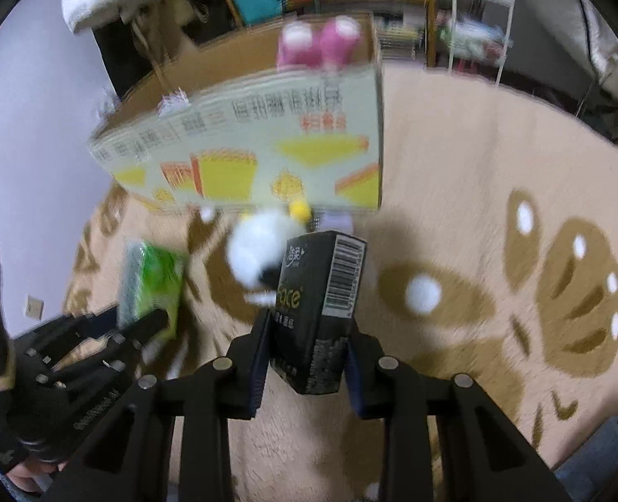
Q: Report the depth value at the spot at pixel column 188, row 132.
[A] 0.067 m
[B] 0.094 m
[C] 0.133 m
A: [C] 0.133 m
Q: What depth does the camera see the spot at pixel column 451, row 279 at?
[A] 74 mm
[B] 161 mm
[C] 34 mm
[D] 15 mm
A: [B] 161 mm
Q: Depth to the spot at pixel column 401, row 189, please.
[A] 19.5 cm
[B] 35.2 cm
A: [A] 19.5 cm
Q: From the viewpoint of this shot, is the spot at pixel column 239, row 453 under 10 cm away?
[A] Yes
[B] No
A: [B] No
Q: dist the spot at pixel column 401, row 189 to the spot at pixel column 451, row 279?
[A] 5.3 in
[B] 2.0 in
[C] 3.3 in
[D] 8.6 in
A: [C] 3.3 in
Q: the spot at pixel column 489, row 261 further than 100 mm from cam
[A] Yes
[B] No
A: [A] Yes
